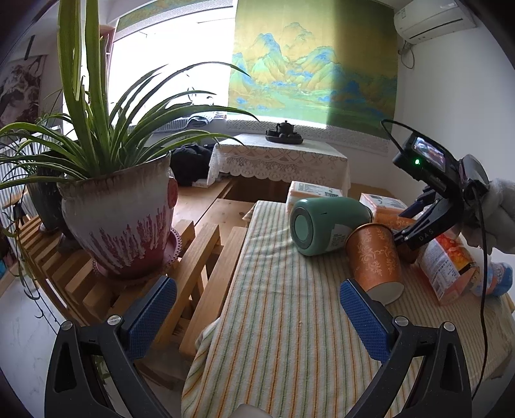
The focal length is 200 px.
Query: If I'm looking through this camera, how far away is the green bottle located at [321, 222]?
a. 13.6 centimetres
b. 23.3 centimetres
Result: b. 23.3 centimetres
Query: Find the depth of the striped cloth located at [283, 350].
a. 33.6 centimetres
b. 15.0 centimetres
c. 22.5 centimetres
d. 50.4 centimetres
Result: b. 15.0 centimetres
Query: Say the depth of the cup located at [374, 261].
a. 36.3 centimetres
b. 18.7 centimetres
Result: b. 18.7 centimetres
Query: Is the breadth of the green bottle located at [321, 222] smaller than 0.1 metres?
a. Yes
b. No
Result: a. Yes
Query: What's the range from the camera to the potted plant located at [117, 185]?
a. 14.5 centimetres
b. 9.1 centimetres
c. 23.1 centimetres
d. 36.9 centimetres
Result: a. 14.5 centimetres
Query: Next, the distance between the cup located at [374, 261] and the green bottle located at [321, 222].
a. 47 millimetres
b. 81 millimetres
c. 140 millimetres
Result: b. 81 millimetres
